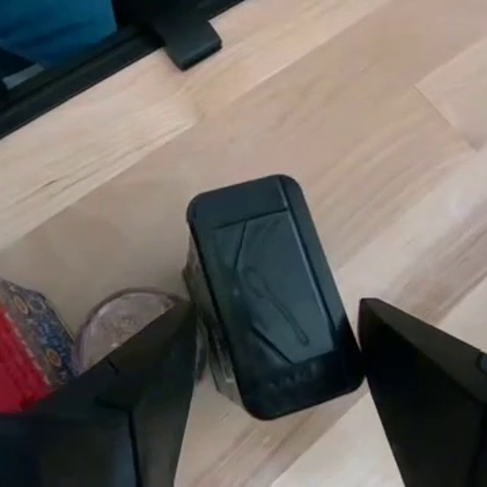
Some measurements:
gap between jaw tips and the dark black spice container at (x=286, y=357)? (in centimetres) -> Close to 1.0 centimetres.
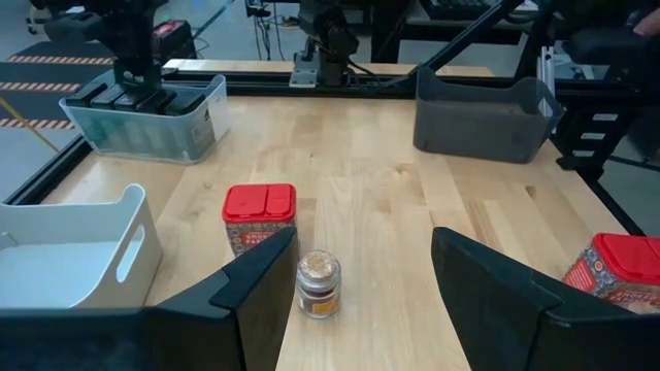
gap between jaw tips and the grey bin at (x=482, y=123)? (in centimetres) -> Close to 41.7 centimetres.
